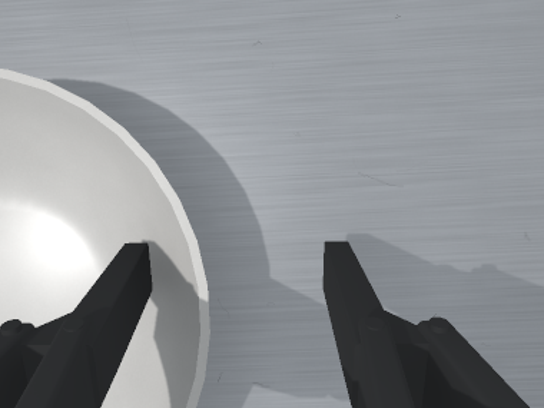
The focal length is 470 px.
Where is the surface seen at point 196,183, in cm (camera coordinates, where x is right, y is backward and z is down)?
(-2.9, -18.1, -0.8)

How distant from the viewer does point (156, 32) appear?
180 millimetres

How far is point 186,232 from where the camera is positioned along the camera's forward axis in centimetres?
14.5

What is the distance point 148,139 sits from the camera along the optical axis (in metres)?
0.181

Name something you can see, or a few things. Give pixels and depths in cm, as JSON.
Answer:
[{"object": "bowl", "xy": [33, 242], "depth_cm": 17.7}]

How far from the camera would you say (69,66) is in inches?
7.12

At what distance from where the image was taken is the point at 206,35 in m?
0.180

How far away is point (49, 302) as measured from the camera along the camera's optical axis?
0.177 m

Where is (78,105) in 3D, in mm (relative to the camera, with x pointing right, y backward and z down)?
(-61, -145, -31)

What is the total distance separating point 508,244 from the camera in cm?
18.0

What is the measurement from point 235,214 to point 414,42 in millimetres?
95

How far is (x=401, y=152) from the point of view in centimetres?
18.0
